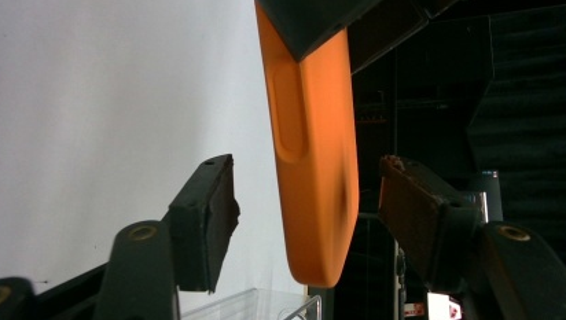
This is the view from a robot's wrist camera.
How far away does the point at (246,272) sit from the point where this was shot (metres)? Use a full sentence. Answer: The point at (246,272) appears at a camera distance of 0.317 m.
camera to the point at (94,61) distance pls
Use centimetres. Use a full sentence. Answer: Looking through the camera, the point at (94,61) is about 16.7 cm away.
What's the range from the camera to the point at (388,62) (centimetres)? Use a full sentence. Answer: The distance from the camera to the point at (388,62) is 124.7 cm.
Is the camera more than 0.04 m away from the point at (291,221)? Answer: yes
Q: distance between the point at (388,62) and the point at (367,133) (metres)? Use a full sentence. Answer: The direct distance between the point at (388,62) and the point at (367,133) works out to 0.786 m.
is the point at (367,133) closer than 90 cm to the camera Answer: no
